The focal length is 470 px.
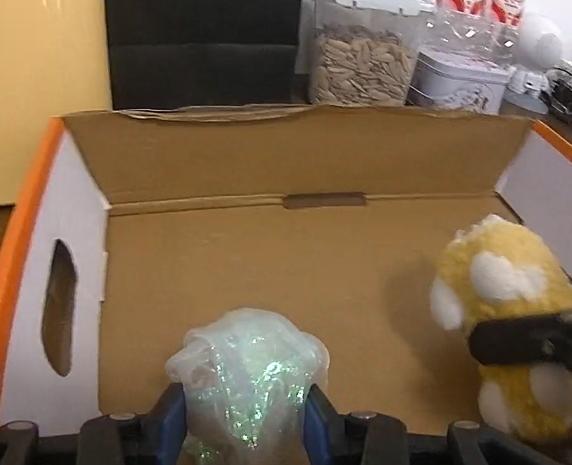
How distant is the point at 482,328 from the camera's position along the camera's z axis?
7.05 inches

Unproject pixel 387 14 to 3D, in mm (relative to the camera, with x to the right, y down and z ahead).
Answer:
(96, -201, 397)

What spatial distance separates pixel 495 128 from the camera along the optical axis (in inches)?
12.55

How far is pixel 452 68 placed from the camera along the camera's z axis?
452 millimetres

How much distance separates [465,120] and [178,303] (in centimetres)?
22.7

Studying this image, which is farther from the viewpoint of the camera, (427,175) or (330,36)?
(330,36)

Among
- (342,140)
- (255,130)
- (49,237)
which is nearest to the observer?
(49,237)

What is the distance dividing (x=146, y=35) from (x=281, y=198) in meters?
0.210

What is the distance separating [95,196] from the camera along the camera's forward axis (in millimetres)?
257

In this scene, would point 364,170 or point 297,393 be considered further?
point 364,170

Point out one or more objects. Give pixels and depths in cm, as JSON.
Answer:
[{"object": "plush", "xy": [500, 295], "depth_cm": 18.0}, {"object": "glittery translucent wad", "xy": [248, 381], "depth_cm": 12.8}, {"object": "open cardboard box", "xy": [184, 173], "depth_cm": 27.0}, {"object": "yellow thermos jug", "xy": [8, 20], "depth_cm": 22.0}]

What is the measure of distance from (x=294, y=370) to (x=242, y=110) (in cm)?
16.7

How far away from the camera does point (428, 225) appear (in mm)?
311

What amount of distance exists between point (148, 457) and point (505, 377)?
144 millimetres

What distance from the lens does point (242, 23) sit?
39.5cm

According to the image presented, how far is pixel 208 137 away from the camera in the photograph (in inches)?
10.24

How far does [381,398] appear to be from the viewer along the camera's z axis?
0.661 ft

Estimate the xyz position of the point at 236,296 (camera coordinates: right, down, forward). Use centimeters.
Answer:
(-2.5, 3.3, 24.1)
